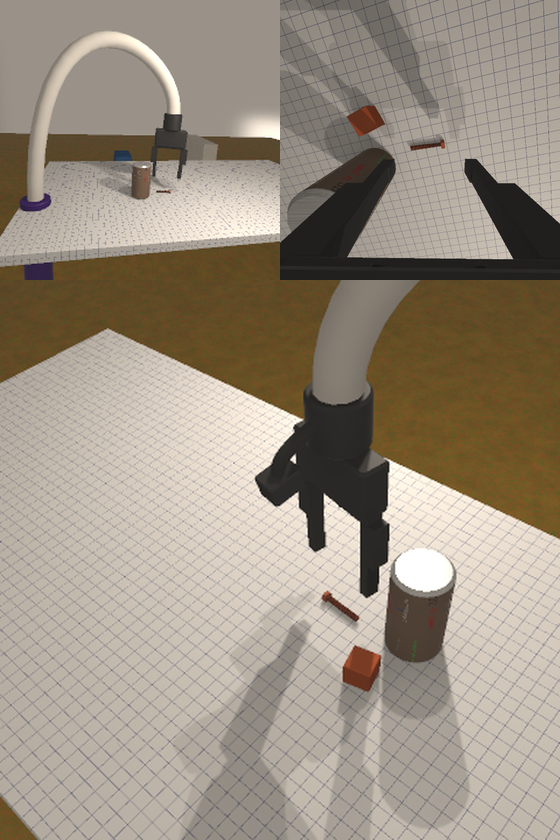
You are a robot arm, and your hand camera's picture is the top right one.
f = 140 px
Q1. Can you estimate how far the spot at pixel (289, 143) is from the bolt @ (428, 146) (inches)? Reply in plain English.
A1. Going straight from the bolt @ (428, 146) to the spot at pixel (289, 143) covers 9.2 inches.

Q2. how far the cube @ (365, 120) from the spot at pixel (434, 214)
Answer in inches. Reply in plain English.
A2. The Euclidean distance from the cube @ (365, 120) to the spot at pixel (434, 214) measures 7.9 inches.

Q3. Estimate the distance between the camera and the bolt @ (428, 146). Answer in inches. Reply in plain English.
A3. The z-distance from the camera to the bolt @ (428, 146) is 8.4 inches.

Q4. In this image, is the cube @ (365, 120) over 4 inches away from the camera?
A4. Yes

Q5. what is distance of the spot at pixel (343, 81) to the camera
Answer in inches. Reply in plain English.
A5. The spot at pixel (343, 81) has a depth from the camera of 8.4 inches.

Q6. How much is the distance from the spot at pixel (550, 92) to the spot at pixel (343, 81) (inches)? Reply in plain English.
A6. In the real scene, the spot at pixel (550, 92) and the spot at pixel (343, 81) are separated by 11.7 inches, point to point.

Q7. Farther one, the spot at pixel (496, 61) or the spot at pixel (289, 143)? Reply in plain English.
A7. As for the spot at pixel (496, 61) and the spot at pixel (289, 143), the farther away is the spot at pixel (289, 143).

